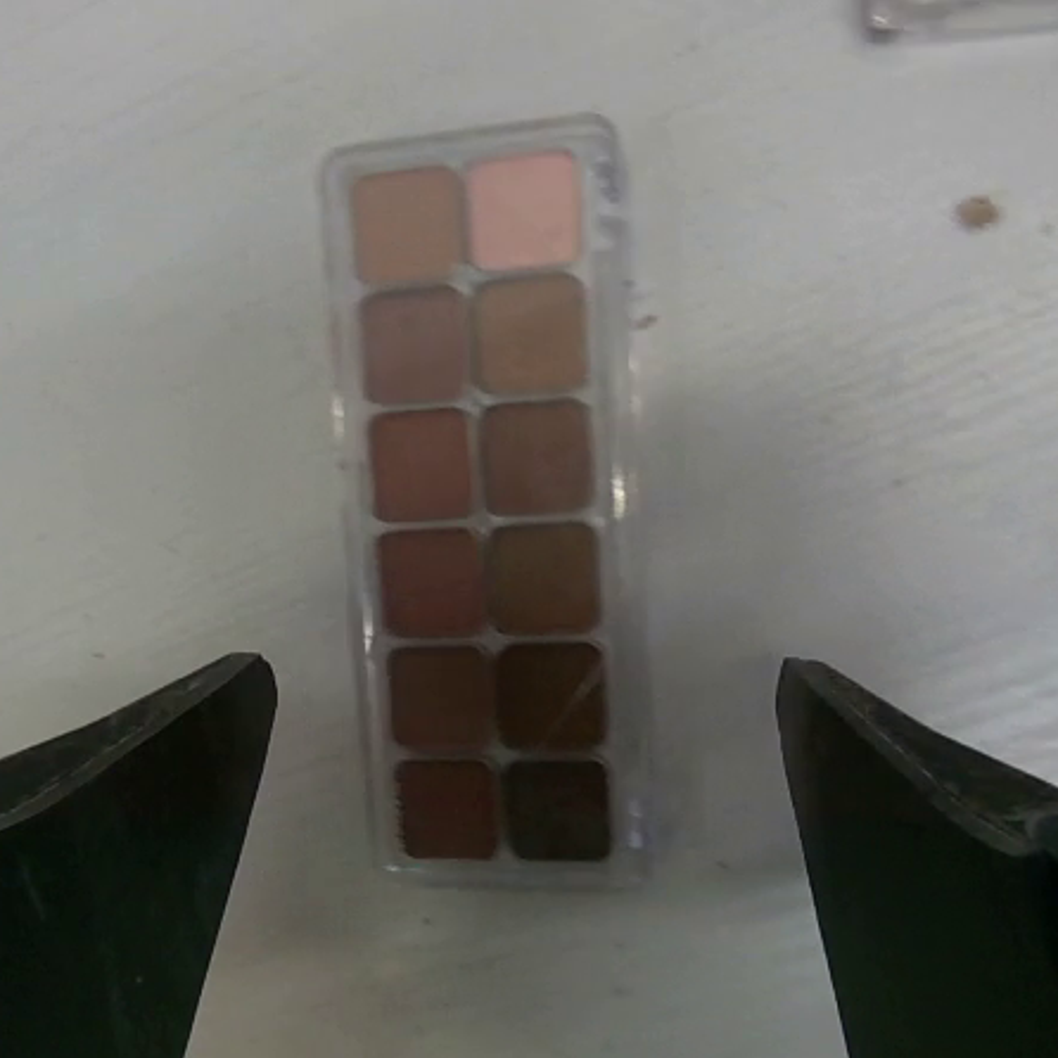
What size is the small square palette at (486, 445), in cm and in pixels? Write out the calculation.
Actual size ≈ 13.3 cm
Endpoints: (470, 134), (510, 880)
Size in pixels = √((510 − 470)² + (880 − 134)²) = 747 px
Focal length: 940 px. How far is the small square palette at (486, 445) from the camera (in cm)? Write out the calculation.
Distance from the camera = focal length × actual size / size in pixels = 940 × 13.3 / 747 = 16.7 cm
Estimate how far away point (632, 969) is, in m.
0.171
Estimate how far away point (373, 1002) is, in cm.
18.2
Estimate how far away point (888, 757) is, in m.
0.101
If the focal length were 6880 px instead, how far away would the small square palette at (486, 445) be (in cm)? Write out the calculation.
Distance from the camera = focal length × actual size / size in pixels = 6880 × 13.3 / 747 = 122.5 cm
